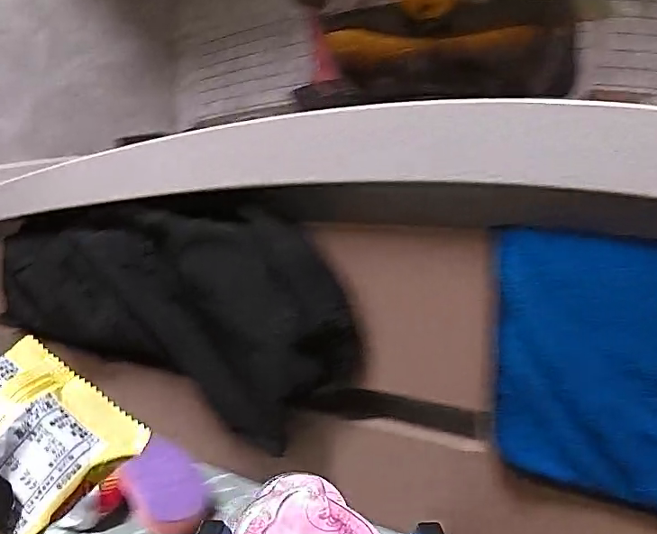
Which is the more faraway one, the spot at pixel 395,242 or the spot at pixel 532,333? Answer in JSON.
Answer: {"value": "spot at pixel 395,242"}
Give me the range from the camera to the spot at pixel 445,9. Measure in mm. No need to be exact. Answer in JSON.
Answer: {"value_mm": 508}
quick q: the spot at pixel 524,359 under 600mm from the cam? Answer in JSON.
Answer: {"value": true}
